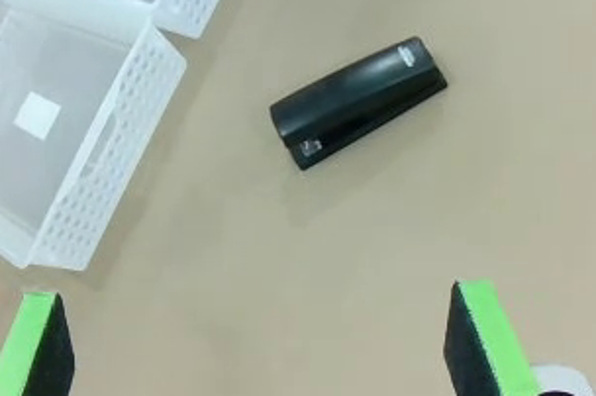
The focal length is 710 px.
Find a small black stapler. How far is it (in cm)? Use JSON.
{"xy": [346, 106], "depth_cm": 45.7}
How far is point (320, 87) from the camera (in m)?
0.47
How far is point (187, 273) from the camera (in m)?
0.51
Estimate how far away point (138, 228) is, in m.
0.55
